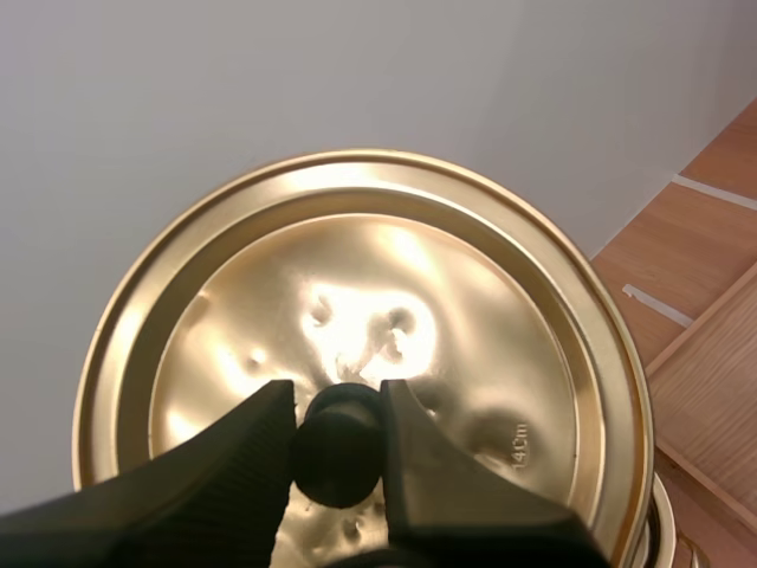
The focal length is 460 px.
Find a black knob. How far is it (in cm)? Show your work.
Pixel: (337, 440)
Edges: (337, 385), (337, 507)
Apparent span = 507 - 385 = 122 px
True span: about 3.0 cm
Distance = focal length * true span / apparent span = 460 * 3.0 / 122 = 11.3 cm
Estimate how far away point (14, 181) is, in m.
0.258
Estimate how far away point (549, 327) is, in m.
0.137
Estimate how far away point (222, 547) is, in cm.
7.4
